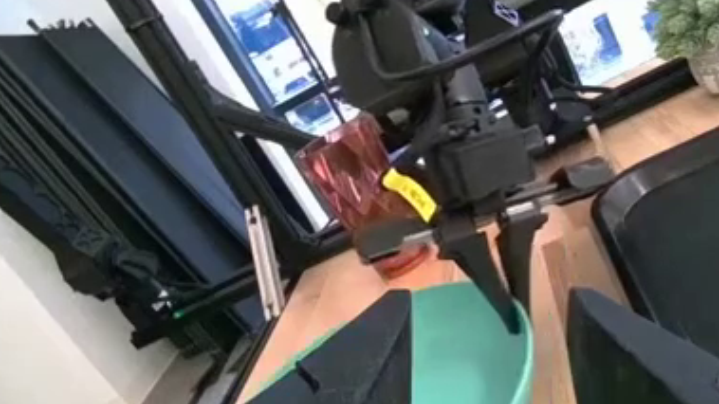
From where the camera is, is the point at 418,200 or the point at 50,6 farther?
the point at 50,6

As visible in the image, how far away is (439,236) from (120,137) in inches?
118.96

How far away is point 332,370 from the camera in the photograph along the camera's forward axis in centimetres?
7.4

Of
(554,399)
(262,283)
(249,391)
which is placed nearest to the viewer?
(554,399)

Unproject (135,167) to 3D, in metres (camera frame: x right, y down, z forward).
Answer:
(-1.067, -0.164, 3.137)

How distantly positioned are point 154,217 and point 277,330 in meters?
2.53

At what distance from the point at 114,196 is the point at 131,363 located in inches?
30.96

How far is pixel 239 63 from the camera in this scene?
379.1cm

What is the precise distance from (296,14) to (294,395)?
365.6 cm

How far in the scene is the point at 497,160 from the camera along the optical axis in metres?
0.37

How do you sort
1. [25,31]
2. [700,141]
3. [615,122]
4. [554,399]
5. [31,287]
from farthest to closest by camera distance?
[25,31] > [31,287] > [615,122] > [700,141] > [554,399]

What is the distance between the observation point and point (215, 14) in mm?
3732

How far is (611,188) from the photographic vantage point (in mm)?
505

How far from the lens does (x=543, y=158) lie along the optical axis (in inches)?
28.44

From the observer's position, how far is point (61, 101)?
9.759ft

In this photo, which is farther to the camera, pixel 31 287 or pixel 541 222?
pixel 31 287

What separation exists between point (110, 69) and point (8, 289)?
123.8 centimetres

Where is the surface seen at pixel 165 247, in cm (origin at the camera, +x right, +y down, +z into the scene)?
(-90.2, 21.8, 305.4)

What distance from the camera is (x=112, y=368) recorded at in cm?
289.4

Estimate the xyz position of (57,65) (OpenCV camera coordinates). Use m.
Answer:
(-1.398, -0.640, 3.083)

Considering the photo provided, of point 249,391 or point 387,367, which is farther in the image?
point 249,391

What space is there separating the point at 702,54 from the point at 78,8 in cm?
337.6

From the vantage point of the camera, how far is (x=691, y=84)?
0.67 m
